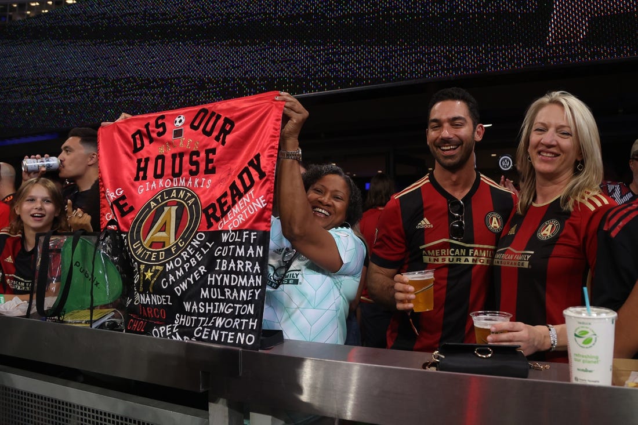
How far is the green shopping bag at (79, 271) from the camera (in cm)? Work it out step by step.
Edges: (35, 280), (122, 280)
Actual size ≈ 28.2 cm
Size in the image = 122 - 35 = 87 px
Focal length ≈ 520 px
Depth = focal length · actual size / size in the image = 520 · 28.2 / 87 = 168.6 cm
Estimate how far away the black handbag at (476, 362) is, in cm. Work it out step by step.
Edges: (423, 363), (529, 372)
Actual size ≈ 21.3 cm
Size in the image = √((529 - 423)² + (372 - 363)²) = 106 px
Depth = focal length · actual size / size in the image = 520 · 21.3 / 106 = 104.5 cm
